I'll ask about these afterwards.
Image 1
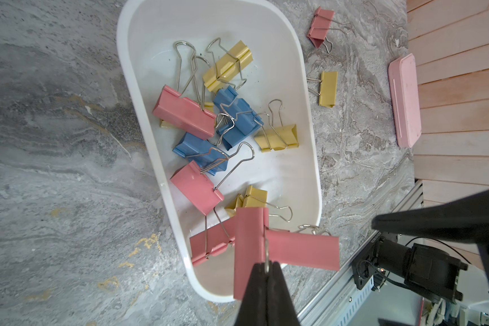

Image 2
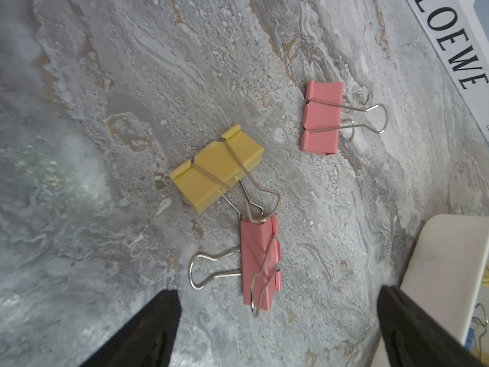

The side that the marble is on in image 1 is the left.
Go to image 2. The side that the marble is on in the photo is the left.
